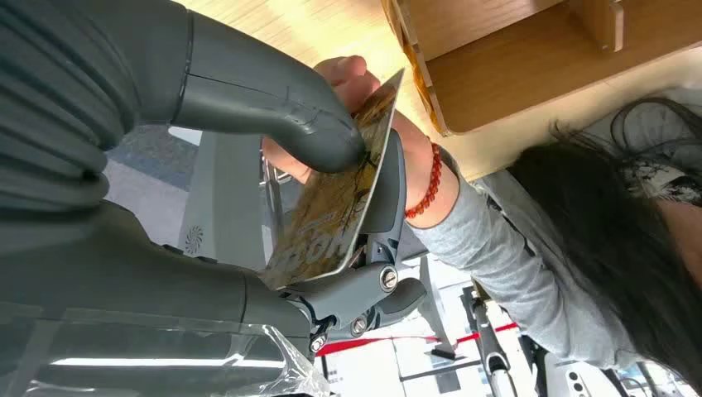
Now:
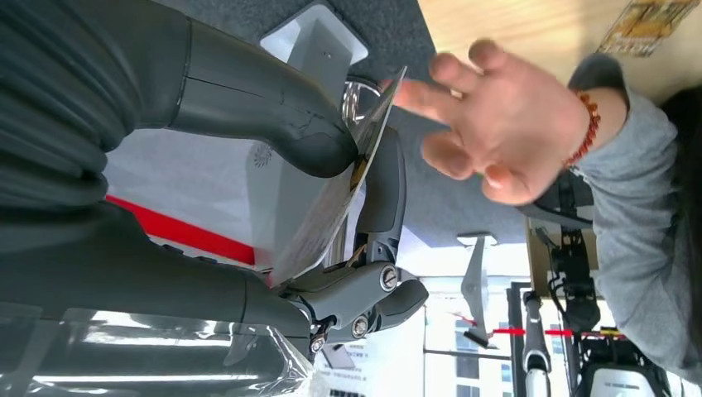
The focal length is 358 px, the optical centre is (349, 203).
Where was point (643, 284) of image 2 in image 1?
[527, 287]
